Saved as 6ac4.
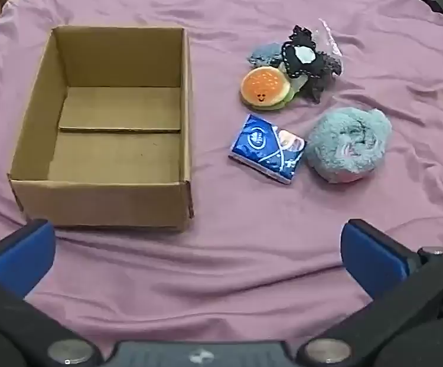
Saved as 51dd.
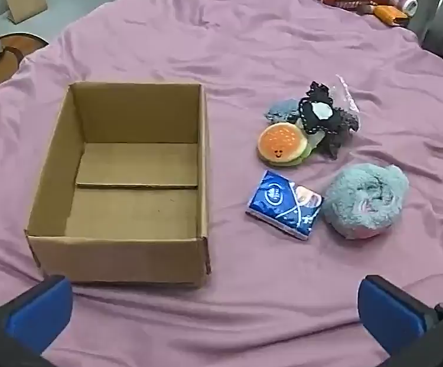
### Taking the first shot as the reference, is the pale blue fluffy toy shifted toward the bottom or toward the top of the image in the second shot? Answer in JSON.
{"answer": "toward the bottom"}

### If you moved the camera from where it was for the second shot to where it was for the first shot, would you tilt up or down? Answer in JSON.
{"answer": "down"}

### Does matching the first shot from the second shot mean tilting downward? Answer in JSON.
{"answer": "yes"}

